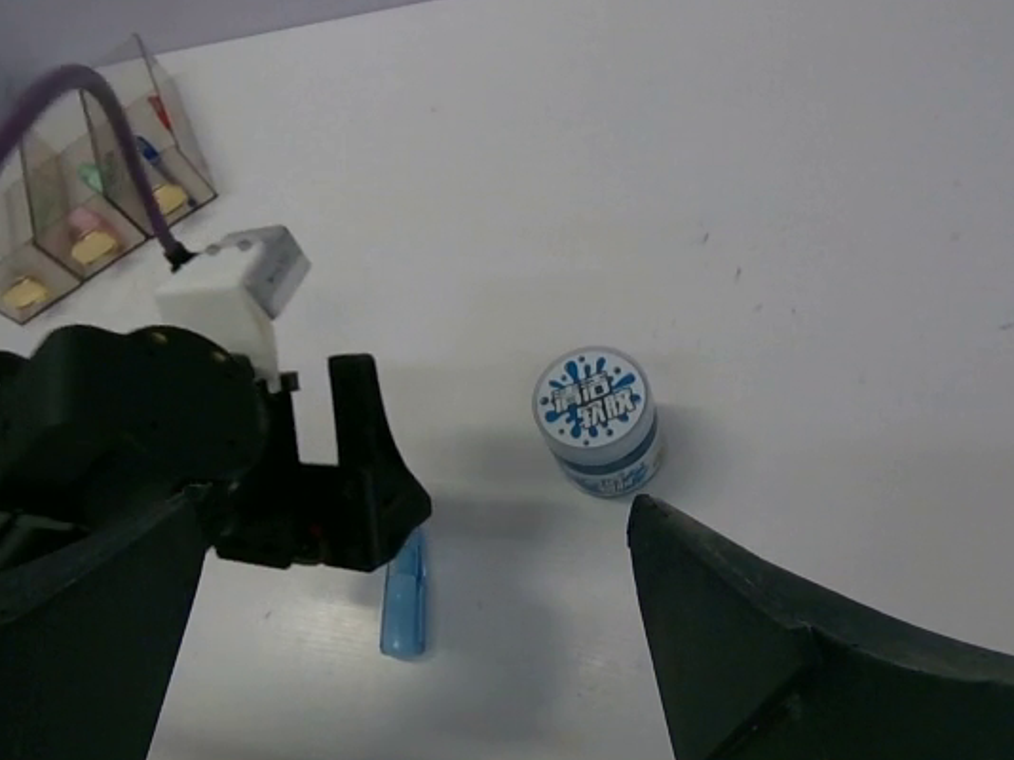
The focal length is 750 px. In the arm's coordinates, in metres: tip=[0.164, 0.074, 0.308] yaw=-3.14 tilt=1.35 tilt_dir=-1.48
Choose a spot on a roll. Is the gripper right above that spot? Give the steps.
Roll: at (597, 420)
Spot straight below the gripper: (638, 688)
Offset right in the image ≈ 0.002 m
Offset up in the image ≈ 0.126 m
Image right, in the arm's axes = (cos(yaw), sin(yaw)) = (cos(-3.14), sin(-3.14)) = (-1.000, -0.002)
Image up, in the arm's axes = (-sin(yaw), cos(yaw)) = (0.002, -1.000)
Move = offset right × image right + offset up × image up = 0.002 × (-1.000, -0.002) + 0.126 × (0.002, -1.000) = (-0.002, -0.126) m
Target = tip + move = (0.164, 0.074) + (-0.002, -0.126) = (0.162, -0.052) m
Distance to move = √((-0.002)² + (-0.126)²) = 0.126 m
Lined up (within 0.02 m)? 0.126 ≥ 0.02, so no
